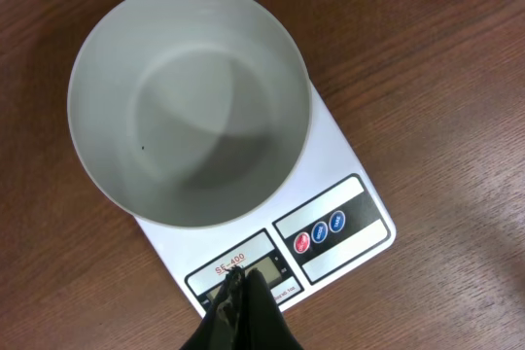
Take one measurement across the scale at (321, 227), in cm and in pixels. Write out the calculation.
True span ≈ 15.2 cm
Opposite edges: (174, 278), (359, 161)
Apparent span = √((359 − 174)² + (278 − 161)²) = 219 px
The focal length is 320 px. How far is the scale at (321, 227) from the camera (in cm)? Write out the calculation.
Depth = focal length × true span / apparent span = 320 × 15.2 / 219 = 22.2 cm
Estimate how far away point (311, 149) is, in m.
0.216
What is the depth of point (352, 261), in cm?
22.7
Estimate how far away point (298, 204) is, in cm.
21.9
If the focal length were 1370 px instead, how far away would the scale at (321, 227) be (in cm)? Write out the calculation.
Depth = focal length × true span / apparent span = 1370 × 15.2 / 219 = 95.1 cm
